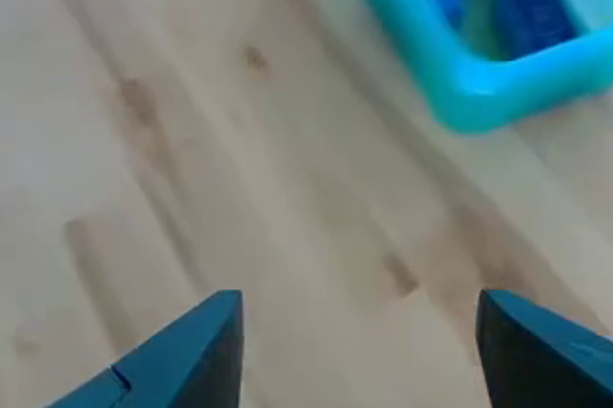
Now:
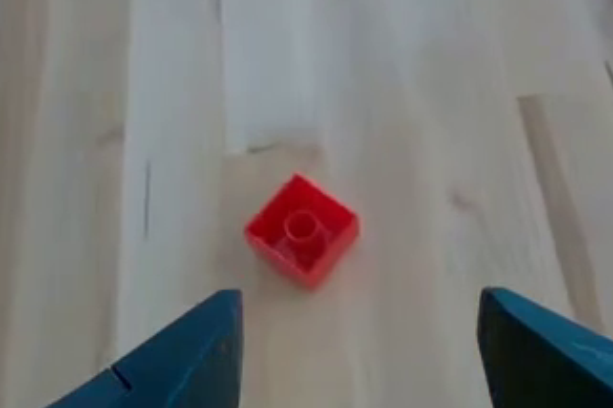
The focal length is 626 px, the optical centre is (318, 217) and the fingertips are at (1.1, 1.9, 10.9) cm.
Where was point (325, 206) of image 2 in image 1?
out of view
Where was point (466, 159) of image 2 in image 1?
[24, 302]
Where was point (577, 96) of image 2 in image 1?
[113, 205]
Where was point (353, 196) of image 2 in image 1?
out of view
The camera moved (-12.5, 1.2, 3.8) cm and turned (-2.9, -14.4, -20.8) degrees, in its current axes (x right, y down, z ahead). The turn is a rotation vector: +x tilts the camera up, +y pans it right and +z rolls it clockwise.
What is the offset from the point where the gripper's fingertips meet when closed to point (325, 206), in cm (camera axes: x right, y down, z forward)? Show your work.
Match in image 1: out of view, so can't triangulate
Depth ≈ 23.7 cm
Right of the camera = (x − centre x) × depth / focal length = (325 − 318) × 23.7 / 626 = 0.3 cm
Down from the camera = (y − centre y) × depth / focal length = (206 − 217) × 23.7 / 626 = -0.4 cm
From the fingertips = (right, down, depth) − fingertips = (0.3, -0.4, 23.7) − (1.1, 1.9, 10.9) = (-0.8, -2.3, 12.8) cm
Is that point where the fingertips would close? no
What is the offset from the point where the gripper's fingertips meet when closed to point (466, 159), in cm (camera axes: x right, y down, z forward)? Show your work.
Match in image 1: (24, 302)
Lens distortion: small
Without the rotation = (24, 302) rotated by (2.9, 14.4, 20.8) degrees = (192, 191)
Shift in x = 192 − 466 = -274 px
Pixels from centre = 192 − 318 = -126 px
Depth = (focal length × move right − pixels from centre × move ahead) / shift = (626 × (-12.5) − (-126) × 3.8) / (-274) = (-7825 − (-478.8)) / (-274) = -7346.2 / (-274) = 26.8 cm
Right of the camera = (x − centre x) × depth / focal length = (466 − 318) × 26.8 / 626 = 6.3 cm
Down from the camera = (y − centre y) × depth / focal length = (159 − 217) × 26.8 / 626 = -2.5 cm
From the fingertips = (right, down, depth) − fingertips = (6.3, -2.5, 26.8) − (1.1, 1.9, 10.9) = (5.2, -4.4, 15.9) cm
Is that point where the fingertips would close? no
